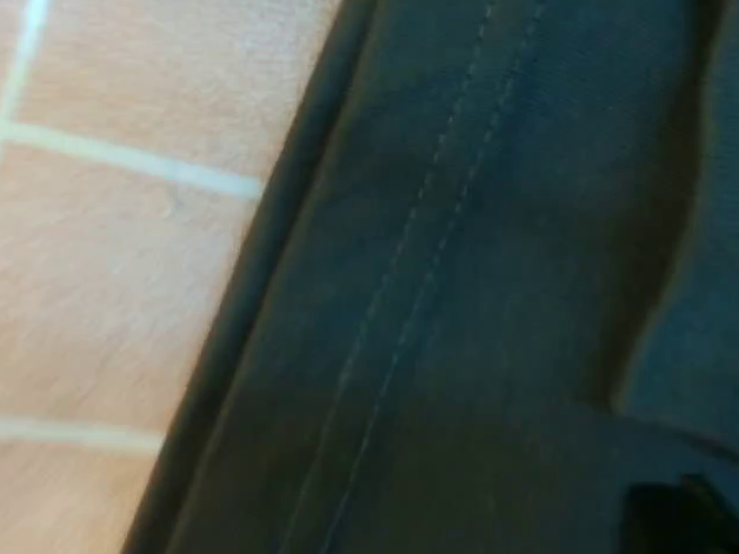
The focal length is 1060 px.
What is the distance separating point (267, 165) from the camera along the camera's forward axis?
0.498 feet

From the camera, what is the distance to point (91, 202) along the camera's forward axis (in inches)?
5.87

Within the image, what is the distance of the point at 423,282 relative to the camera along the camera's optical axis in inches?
6.02

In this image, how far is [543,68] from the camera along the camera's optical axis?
0.154 metres

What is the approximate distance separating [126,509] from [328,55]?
7.0 cm

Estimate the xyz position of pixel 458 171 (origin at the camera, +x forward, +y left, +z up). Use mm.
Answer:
(153, -13, 15)

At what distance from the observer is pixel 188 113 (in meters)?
0.150

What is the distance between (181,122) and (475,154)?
0.042m

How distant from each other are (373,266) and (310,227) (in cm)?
1.1

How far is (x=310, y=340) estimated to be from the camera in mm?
150

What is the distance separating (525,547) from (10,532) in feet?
0.240

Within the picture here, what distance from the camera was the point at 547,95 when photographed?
0.507 feet

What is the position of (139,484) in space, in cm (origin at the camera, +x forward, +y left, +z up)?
(15.0, 3.3, -2.9)

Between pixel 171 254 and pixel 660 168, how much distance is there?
0.073m

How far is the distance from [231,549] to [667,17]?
0.100 metres

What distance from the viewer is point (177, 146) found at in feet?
0.493

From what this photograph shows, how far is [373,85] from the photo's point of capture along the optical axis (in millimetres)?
150

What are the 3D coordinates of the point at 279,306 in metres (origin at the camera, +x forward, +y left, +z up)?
(0.150, 0.013, -0.004)
